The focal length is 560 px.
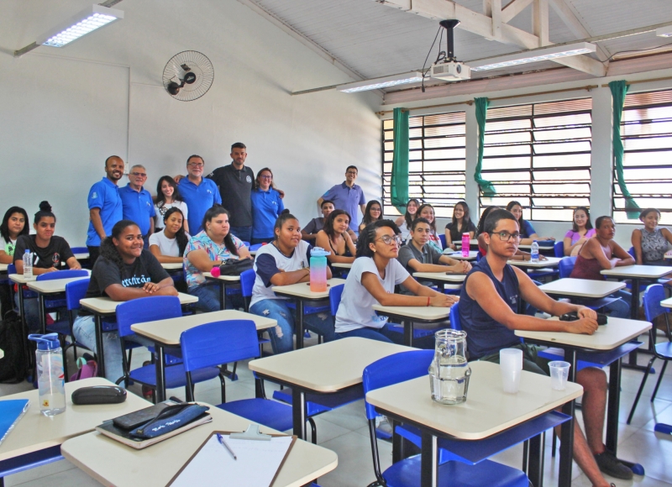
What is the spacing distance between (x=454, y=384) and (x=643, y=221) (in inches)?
219

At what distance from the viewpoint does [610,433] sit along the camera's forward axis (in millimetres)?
2672

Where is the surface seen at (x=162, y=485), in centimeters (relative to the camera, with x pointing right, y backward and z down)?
(-37, -121, 52)

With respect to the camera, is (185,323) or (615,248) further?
(615,248)

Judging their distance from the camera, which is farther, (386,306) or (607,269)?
(607,269)

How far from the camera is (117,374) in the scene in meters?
3.29

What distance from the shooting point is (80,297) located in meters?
3.55

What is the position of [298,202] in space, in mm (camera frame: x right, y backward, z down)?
(-588, -8820, -640)

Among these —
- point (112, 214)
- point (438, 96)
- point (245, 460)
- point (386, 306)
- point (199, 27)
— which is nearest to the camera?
point (245, 460)

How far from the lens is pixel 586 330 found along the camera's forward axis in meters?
2.53

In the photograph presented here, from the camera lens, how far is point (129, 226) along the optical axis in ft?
11.4

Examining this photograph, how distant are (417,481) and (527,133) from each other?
7.68m

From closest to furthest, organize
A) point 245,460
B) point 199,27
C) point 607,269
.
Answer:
1. point 245,460
2. point 607,269
3. point 199,27

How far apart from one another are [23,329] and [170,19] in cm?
465

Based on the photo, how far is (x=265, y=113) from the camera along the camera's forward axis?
826cm

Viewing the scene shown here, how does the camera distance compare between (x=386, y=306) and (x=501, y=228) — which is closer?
(x=501, y=228)

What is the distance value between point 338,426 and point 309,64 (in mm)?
6887

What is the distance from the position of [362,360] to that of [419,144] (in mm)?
8118

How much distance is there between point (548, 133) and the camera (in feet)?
27.4

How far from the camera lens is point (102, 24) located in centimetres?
494

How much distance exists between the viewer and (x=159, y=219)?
6.66 m

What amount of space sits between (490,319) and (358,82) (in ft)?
18.9

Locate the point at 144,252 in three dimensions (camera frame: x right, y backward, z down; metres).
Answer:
(-1.28, -3.75, 0.06)
